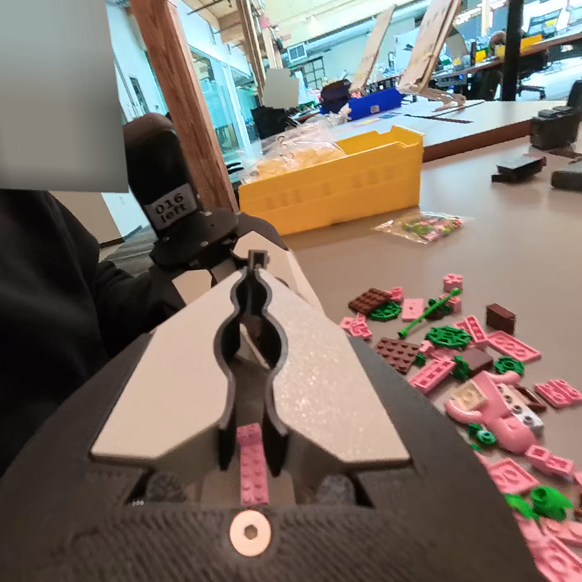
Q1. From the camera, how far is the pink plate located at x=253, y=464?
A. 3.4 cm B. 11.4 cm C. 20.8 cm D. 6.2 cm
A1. C

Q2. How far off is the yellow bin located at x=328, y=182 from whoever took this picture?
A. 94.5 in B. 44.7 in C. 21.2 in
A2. C

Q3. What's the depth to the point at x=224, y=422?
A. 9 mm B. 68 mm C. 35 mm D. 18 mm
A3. B

